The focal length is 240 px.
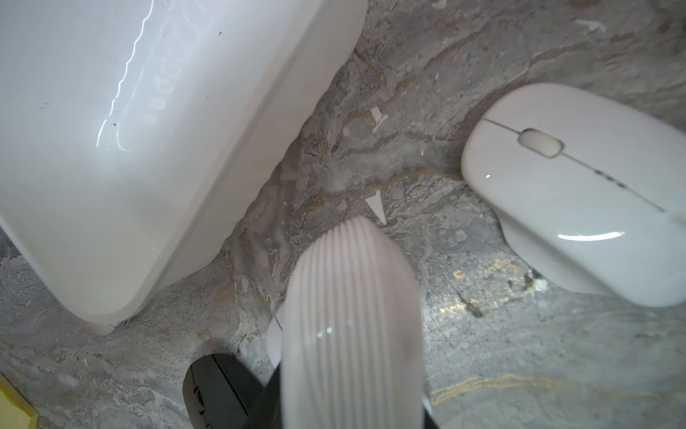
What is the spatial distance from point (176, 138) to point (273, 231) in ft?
0.31

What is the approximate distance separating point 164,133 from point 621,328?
29.4 cm

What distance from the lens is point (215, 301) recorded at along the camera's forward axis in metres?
0.18

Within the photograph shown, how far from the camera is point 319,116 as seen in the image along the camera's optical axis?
145mm

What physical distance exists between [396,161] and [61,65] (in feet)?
0.70

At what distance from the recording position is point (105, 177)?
0.634 feet

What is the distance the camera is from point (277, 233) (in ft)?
0.53

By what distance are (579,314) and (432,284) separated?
7.2 cm

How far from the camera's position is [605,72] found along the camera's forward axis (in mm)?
109

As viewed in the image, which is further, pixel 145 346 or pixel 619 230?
pixel 145 346

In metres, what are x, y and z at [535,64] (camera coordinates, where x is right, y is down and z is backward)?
(0.096, -0.070, -0.116)

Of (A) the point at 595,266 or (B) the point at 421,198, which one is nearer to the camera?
(A) the point at 595,266

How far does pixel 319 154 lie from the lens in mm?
149

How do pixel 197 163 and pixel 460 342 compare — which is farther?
pixel 197 163

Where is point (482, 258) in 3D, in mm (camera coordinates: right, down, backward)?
(80, 20, -132)

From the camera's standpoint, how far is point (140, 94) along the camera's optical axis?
17.6 cm

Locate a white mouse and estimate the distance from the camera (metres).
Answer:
(579, 185), 0.095 metres

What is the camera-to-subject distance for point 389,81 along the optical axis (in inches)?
5.24
